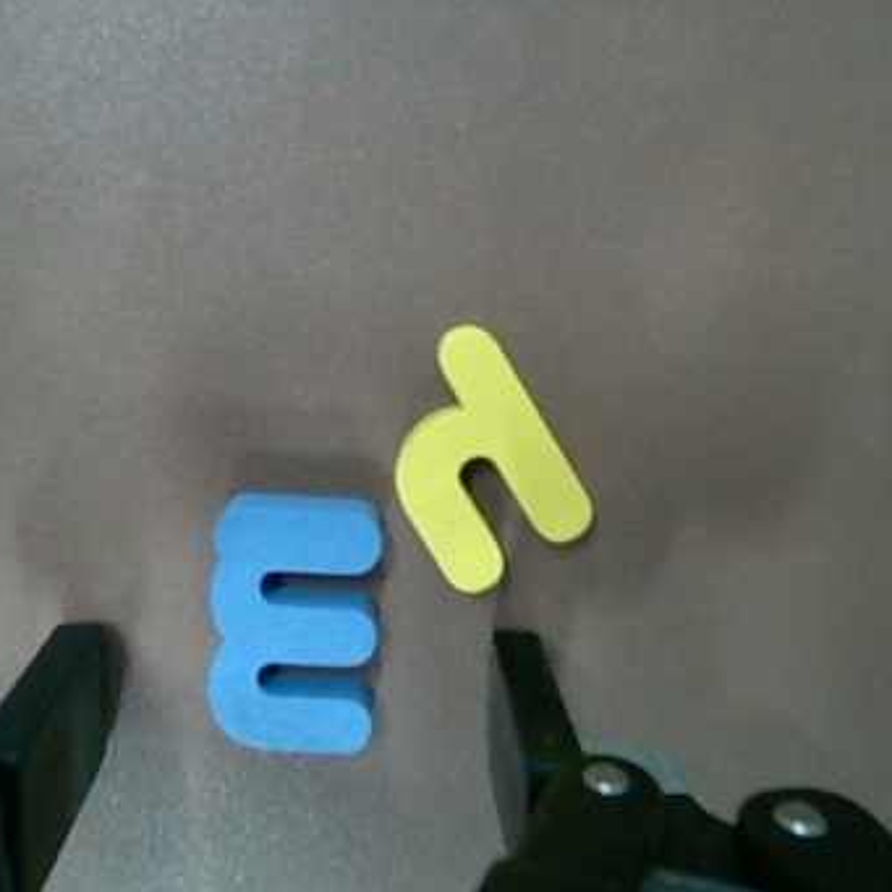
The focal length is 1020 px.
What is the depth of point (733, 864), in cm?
10.5
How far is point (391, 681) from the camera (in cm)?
15.2
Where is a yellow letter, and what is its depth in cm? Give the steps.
Pixel: (498, 427)
Edge pixels: (402, 500), (539, 419)
Size in the image = sqrt((539 - 402)^2 + (500 - 419)^2) = 159 px
Physical size: about 2.2 cm
Distance from the camera = focal length * physical size / size in the image = 1020 * 2.2 / 159 = 14.1 cm
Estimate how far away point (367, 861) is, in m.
0.155
